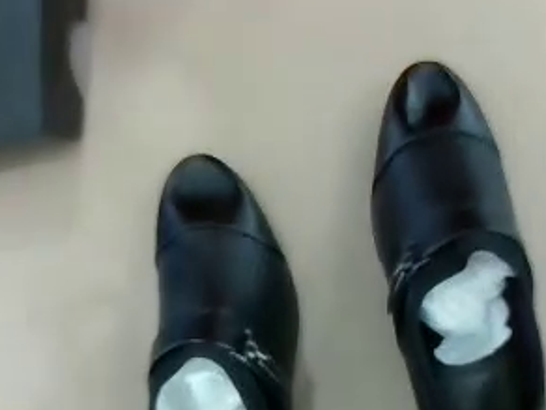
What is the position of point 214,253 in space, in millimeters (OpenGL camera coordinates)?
(-37, -30, -421)

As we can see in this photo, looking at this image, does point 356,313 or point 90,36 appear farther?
point 90,36

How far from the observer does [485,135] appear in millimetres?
418

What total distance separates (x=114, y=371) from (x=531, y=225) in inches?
12.07

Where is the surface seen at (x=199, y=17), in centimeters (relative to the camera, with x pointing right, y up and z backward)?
(-6.2, 15.5, -54.7)

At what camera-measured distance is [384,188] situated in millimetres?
431

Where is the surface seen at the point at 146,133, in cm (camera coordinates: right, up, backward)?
(-9.8, 5.6, -52.2)

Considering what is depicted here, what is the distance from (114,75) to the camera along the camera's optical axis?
1.799ft

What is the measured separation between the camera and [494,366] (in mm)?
335

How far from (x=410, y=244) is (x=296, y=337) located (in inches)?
4.01

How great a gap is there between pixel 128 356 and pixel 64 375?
0.178ft

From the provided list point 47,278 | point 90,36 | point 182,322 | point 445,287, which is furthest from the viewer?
point 90,36

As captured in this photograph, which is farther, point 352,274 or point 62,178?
point 62,178

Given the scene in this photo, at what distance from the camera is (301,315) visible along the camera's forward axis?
44.9 centimetres

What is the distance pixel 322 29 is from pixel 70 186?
0.755ft

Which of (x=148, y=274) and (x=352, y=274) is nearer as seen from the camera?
(x=352, y=274)

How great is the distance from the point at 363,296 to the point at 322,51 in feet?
0.627

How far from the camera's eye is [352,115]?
0.487m

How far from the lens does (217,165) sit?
1.539 feet

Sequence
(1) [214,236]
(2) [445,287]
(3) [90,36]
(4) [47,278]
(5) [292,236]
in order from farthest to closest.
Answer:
(3) [90,36] → (4) [47,278] → (5) [292,236] → (1) [214,236] → (2) [445,287]

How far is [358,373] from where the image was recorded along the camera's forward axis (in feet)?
1.403

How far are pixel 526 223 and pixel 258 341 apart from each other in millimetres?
196

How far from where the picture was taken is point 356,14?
0.514 m
